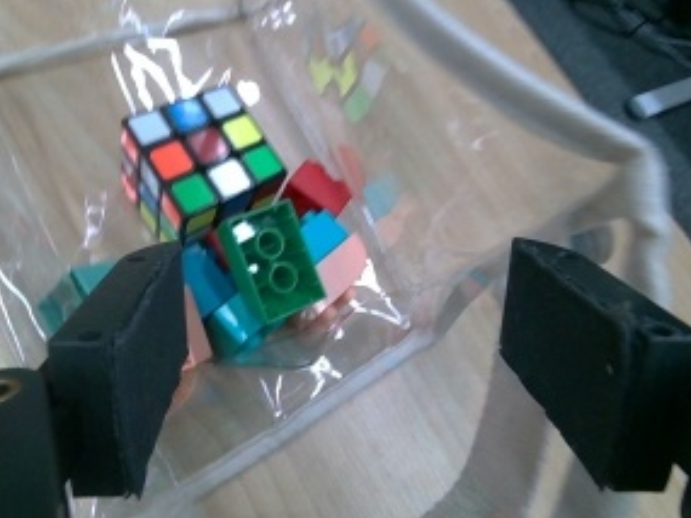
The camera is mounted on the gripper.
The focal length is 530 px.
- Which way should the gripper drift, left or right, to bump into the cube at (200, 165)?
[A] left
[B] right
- [A] left
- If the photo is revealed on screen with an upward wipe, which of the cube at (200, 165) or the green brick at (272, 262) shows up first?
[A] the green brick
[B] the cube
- [A] the green brick
